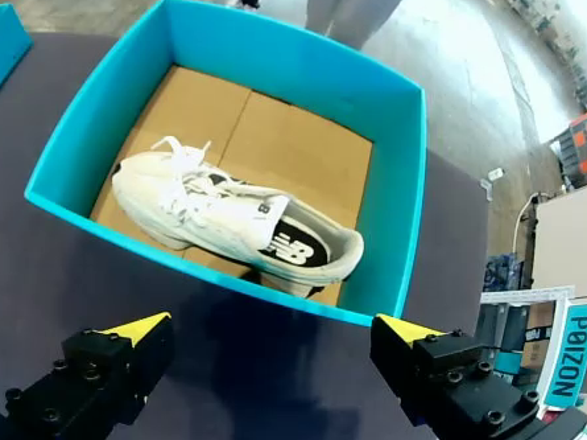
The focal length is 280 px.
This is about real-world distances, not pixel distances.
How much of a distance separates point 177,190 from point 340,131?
276 mm

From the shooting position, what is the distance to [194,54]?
34.4 cm

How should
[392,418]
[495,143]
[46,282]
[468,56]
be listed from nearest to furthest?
1. [46,282]
2. [392,418]
3. [495,143]
4. [468,56]

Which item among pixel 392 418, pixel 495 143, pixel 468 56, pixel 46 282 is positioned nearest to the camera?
pixel 46 282

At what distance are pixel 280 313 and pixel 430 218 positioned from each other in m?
0.300

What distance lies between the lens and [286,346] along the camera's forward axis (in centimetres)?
33.6

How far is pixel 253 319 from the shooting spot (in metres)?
0.333

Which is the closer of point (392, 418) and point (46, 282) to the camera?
point (46, 282)

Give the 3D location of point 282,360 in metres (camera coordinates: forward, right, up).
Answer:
(0.330, -0.011, -0.183)

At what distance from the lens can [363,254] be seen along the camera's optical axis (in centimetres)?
34.5

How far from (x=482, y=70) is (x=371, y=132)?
113.53 inches

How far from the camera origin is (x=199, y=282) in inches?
12.81

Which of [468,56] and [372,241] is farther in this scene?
[468,56]

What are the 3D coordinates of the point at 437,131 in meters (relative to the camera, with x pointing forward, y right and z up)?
(1.606, 0.964, 0.580)

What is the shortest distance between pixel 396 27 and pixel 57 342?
8.768 ft

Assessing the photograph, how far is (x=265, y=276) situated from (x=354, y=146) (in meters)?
0.242

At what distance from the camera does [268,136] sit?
0.387 meters

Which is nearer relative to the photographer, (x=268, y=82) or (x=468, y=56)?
(x=268, y=82)

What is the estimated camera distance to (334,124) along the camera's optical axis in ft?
1.374

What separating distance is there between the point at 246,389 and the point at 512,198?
237.6 cm

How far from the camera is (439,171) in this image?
1.556ft

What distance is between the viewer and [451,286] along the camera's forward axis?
42.7 centimetres

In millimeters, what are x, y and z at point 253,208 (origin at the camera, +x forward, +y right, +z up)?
(245, -35, 11)
